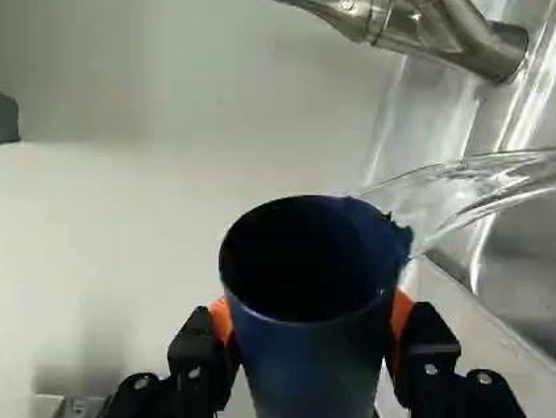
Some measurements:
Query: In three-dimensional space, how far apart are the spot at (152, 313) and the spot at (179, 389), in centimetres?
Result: 42.0
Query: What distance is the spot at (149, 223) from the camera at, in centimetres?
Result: 45.4
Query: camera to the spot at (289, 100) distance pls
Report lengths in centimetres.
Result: 42.1
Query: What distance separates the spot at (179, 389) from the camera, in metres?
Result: 0.116
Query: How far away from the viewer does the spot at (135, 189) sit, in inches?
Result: 17.3
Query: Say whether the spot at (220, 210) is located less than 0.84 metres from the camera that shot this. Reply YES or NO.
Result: YES
